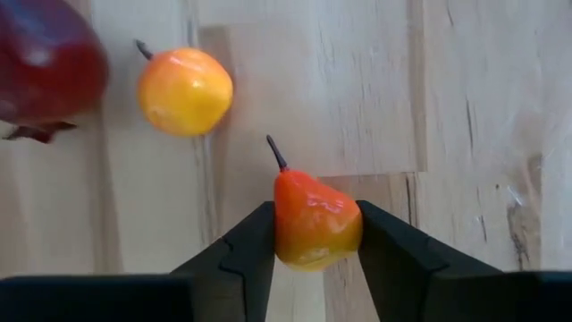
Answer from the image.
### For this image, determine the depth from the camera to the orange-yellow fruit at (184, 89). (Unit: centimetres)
About 9 centimetres

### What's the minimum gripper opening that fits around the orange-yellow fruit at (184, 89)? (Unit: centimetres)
About 3 centimetres

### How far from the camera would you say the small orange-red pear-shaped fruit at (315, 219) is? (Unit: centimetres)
About 9 centimetres

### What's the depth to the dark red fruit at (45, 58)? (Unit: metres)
About 0.09 metres

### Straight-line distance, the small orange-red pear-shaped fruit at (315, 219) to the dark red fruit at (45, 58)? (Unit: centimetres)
About 9 centimetres

